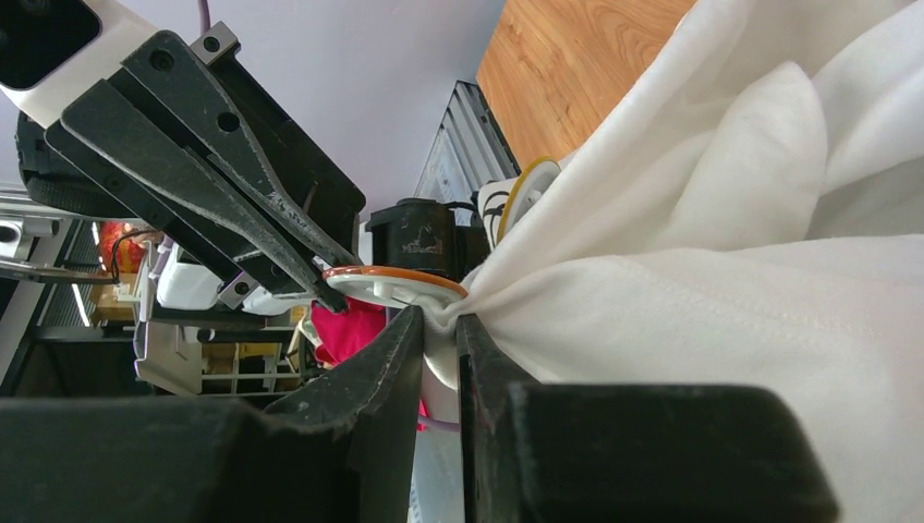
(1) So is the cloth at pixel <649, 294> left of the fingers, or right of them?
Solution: right
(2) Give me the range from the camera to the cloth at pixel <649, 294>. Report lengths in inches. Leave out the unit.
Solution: 5.7
